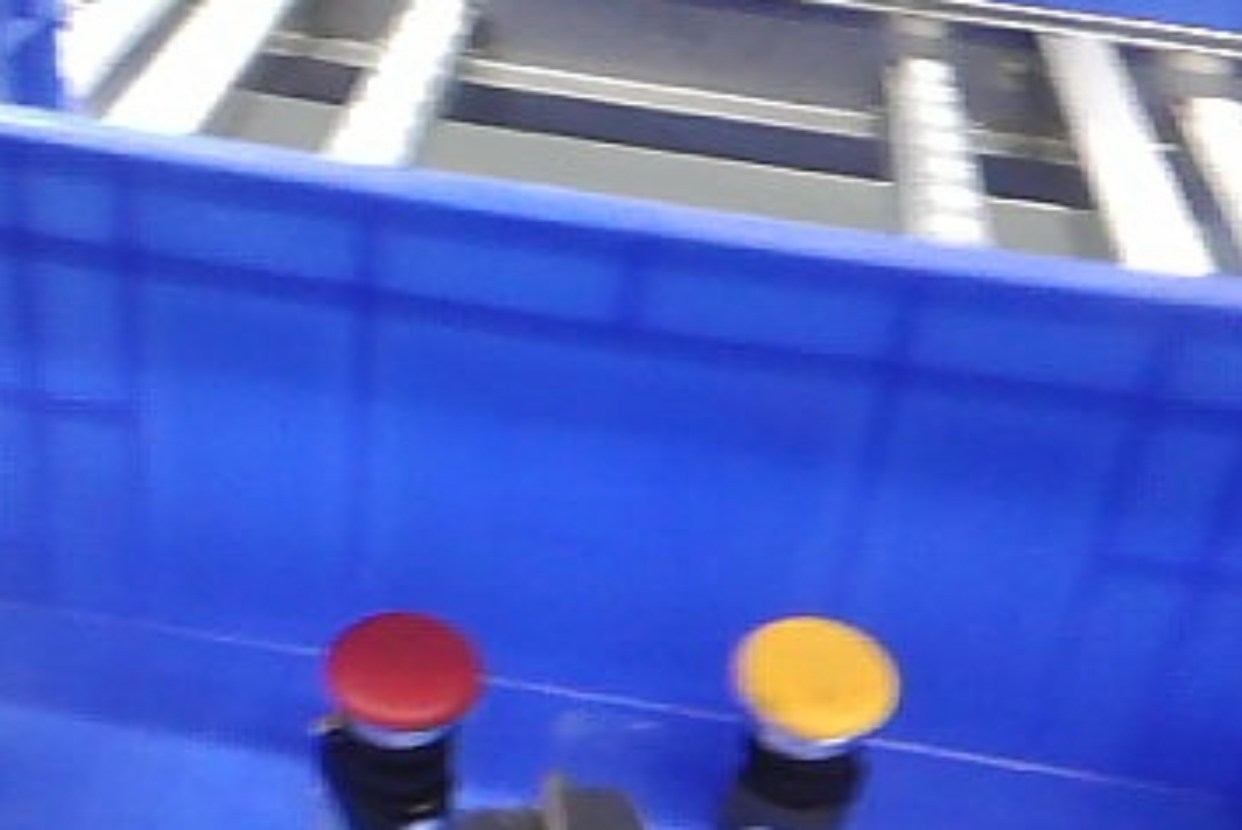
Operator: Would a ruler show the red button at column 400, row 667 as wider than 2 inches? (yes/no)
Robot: no
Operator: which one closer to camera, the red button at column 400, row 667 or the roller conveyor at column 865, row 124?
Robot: The red button, by the look of it.
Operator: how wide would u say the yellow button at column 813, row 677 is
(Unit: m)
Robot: Approximately 0.039 meters.
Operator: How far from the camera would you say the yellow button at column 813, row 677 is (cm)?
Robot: It's about 41.9 centimeters away.
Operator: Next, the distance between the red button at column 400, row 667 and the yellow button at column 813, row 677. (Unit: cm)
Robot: They're about 10.0 centimeters apart.
